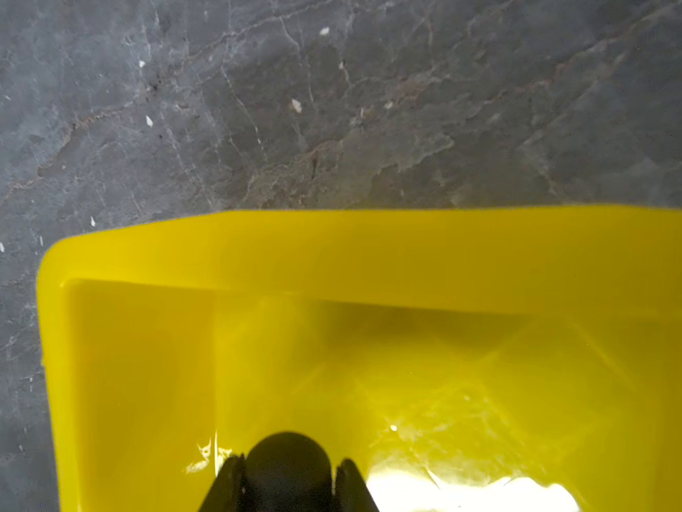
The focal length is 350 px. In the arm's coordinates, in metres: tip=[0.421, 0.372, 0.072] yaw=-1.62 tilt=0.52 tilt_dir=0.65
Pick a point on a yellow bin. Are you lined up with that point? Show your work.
Yellow bin: pixel (549, 368)
Where the gripper would land: (292, 471)
Error right in the picture ≈ 0.074 m
Error up in the picture ≈ 0.018 m
Picture right, in the arm's axes = (cos(yaw), sin(yaw)) = (cos(-1.62), sin(-1.62)) = (-0.049, -0.999)
Picture up, in the arm's axes = (-sin(yaw), cos(yaw)) = (0.999, -0.049)
Move = error right × picture right + error up × picture up = 0.074 × (-0.049, -0.999) + 0.018 × (0.999, -0.049) = (0.014, -0.075) m
Target = tip + move = (0.421, 0.372) + (0.014, -0.075) = (0.435, 0.297) m
Distance to move = √(0.014² + (-0.075)²) = 0.076 m
Lined up (within 0.02 m)? 0.076 ≥ 0.02, so no
